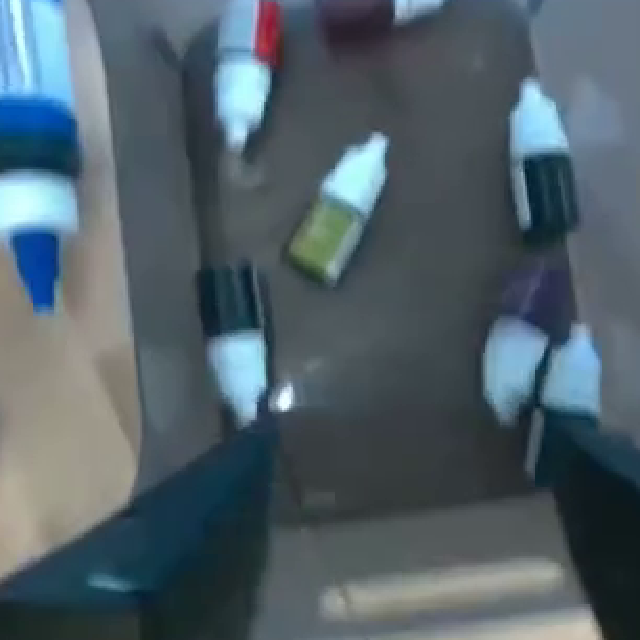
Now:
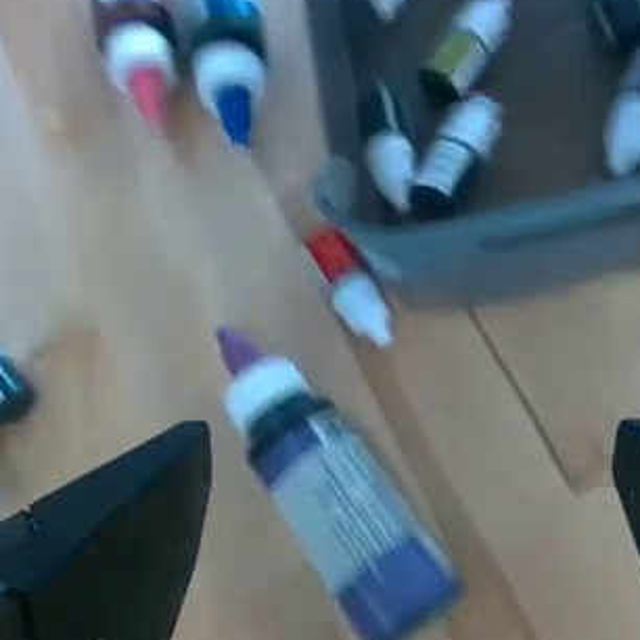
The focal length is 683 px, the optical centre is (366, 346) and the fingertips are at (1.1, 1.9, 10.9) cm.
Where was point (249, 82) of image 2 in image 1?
[57, 226]
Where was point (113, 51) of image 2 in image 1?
out of view
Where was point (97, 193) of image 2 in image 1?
out of view
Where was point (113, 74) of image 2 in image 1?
out of view
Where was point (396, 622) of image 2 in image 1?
out of view
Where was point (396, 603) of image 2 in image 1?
out of view
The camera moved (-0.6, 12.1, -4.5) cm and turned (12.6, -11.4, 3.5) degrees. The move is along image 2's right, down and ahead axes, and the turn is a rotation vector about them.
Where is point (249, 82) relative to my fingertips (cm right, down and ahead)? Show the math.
Match in image 1: (57, 226)
Lens distortion: small
Corrected for the turn = (57, 226) rotated by (-12.6, 11.4, -3.5) degrees = (210, 394)
Shift in y = 394 - 82 = 312 px
Pixels from centre = 394 - 346 = 48 px
Depth = (focal length * move down - pixels from centre * move ahead) / shift = (683 * 12.1 - 48 * (-4.5)) / 312 = (8264.3 - (-216)) / 312 = 8480.3 / 312 = 27.2 cm
Right of the camera = (x - centre x) * depth / focal length = (249 - 366) * 27.2 / 683 = -4.7 cm
Down from the camera = (y - centre y) * depth / focal length = (82 - 346) * 27.2 / 683 = -10.5 cm
From the fingertips = (right, down, depth) - fingertips = (-4.7, -10.5, 27.2) - (1.1, 1.9, 10.9) = (-5.8, -12.4, 16.3) cm
If I closed now, would that point be between the fingertips? no
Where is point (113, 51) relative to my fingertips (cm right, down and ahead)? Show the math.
Match in image 1: out of view, so can't triangulate
Estimated depth: about 28.5 cm
Right of the camera = (x - centre x) * depth / focal length = (113 - 366) * 28.5 / 683 = -10.6 cm
Down from the camera = (y - centre y) * depth / focal length = (51 - 346) * 28.5 / 683 = -12.3 cm
From the fingertips = (right, down, depth) - fingertips = (-10.6, -12.3, 28.5) - (1.1, 1.9, 10.9) = (-11.7, -14.2, 17.6) cm
If I closed now, would that point be between the fingertips? no
